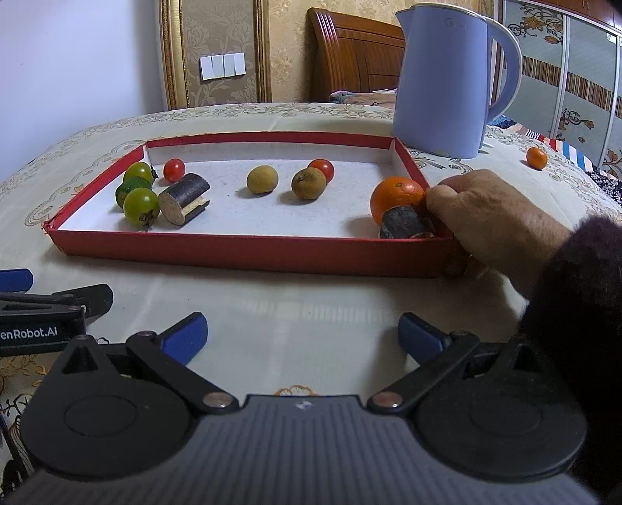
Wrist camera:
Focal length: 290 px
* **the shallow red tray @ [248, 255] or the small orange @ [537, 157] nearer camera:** shallow red tray
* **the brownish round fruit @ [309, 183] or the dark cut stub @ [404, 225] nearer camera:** dark cut stub
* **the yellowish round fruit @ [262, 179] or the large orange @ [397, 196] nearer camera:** large orange
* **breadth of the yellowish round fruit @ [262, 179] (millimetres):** 29
